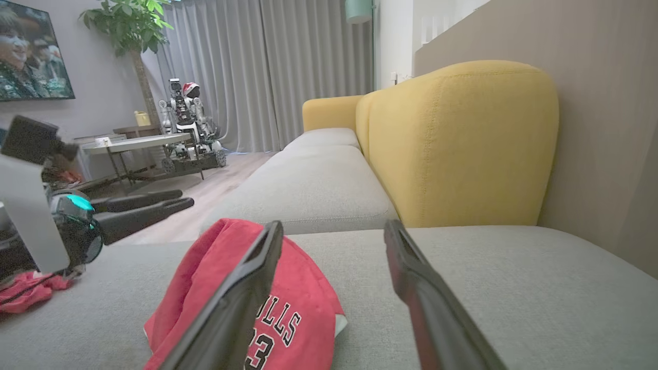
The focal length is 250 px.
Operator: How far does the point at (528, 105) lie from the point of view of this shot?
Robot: Roughly 49.0 cm.
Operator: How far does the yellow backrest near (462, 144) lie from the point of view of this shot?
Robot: Roughly 52.9 cm.
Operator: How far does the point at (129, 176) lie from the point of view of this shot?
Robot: Roughly 239.3 cm.
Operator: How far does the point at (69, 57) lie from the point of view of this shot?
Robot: Roughly 218.2 cm.
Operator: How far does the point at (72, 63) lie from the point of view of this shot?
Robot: Roughly 220.4 cm.
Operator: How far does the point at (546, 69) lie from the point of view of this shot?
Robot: Roughly 55.1 cm.
